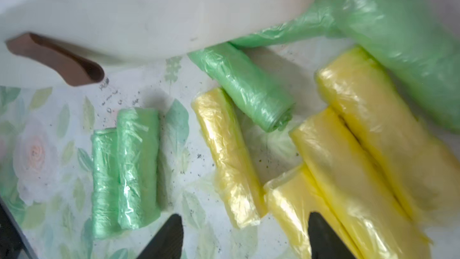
the green roll near [263, 100] side relative to gripper (left/right)	Right.
the green roll near [263, 100] depth along approach from fingertips	8.0 centimetres.
jaw alignment to the brown handle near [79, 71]	Left by 9.0 centimetres, up by 5.0 centimetres.
fingertip plane to the yellow roll near [238, 183]	5.6 centimetres.
